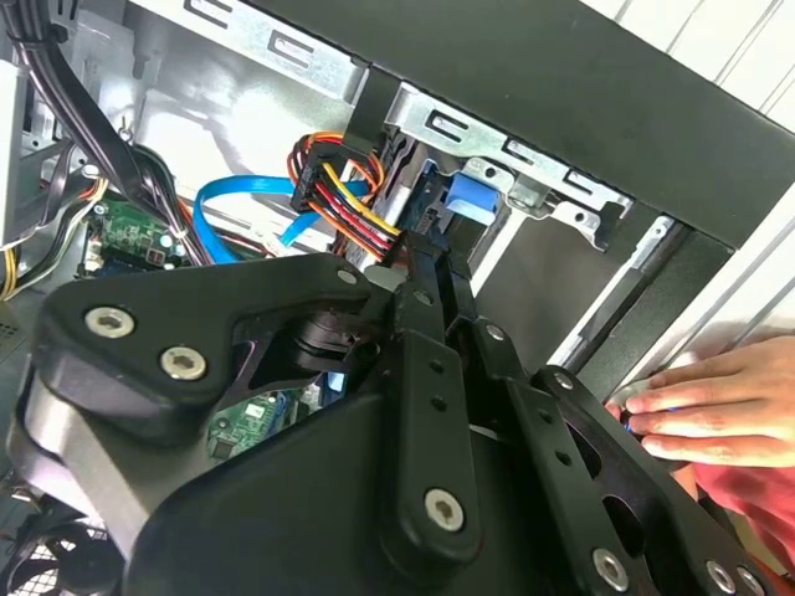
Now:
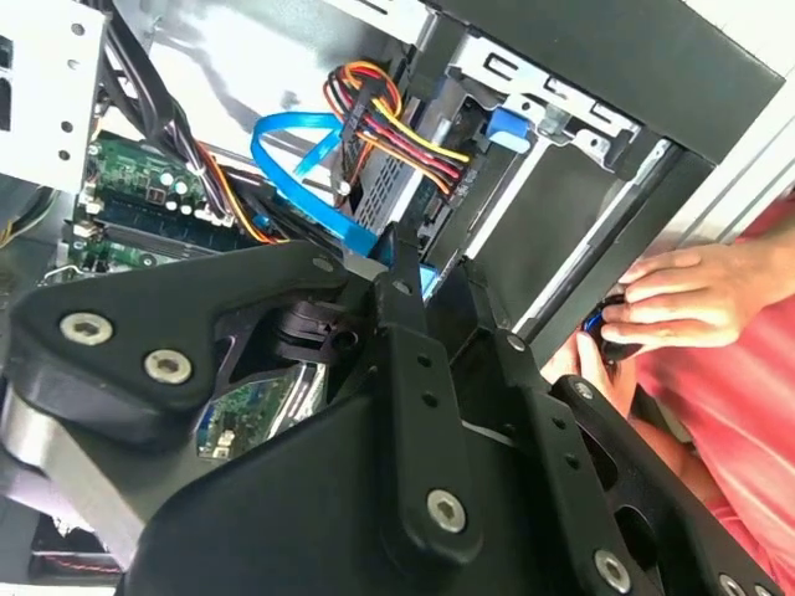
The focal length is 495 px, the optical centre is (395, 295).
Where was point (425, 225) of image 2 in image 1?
hidden
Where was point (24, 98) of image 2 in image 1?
out of view
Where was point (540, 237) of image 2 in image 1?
[540, 325]
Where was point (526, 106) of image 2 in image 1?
[490, 172]
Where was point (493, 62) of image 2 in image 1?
[438, 121]
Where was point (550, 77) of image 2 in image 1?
[509, 139]
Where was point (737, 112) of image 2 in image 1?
[756, 186]
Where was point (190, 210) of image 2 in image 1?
hidden
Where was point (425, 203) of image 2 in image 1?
hidden
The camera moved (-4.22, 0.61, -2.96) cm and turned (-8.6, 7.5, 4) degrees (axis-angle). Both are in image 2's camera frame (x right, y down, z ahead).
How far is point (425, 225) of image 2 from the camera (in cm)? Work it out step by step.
Same point in image 1: hidden, so can't triangulate
Depth by eye: about 21.4 cm
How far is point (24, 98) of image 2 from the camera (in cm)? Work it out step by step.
Same point in image 1: out of view, so can't triangulate
Depth by eye: about 14.8 cm
